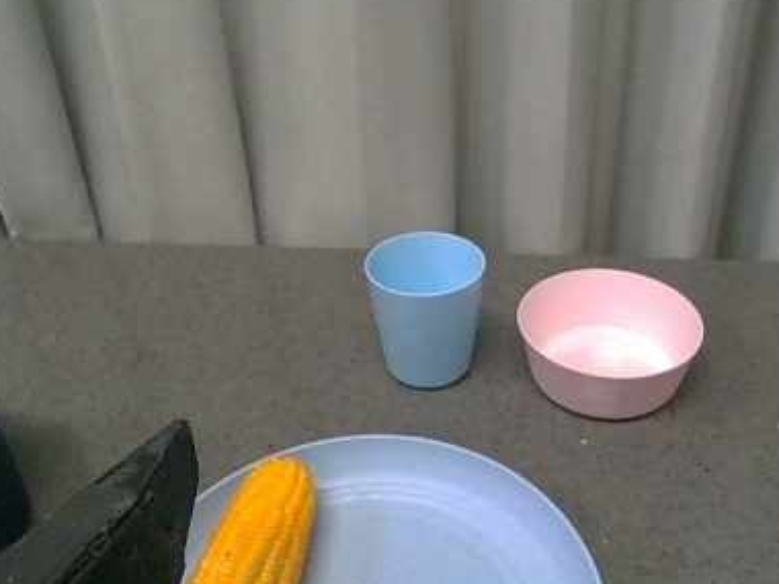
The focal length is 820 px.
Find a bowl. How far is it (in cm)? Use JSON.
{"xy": [609, 335], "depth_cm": 57.9}
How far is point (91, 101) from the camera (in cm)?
66.2
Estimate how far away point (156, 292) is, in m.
0.649
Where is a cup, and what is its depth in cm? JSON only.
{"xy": [423, 273], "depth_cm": 56.1}
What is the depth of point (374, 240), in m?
0.700
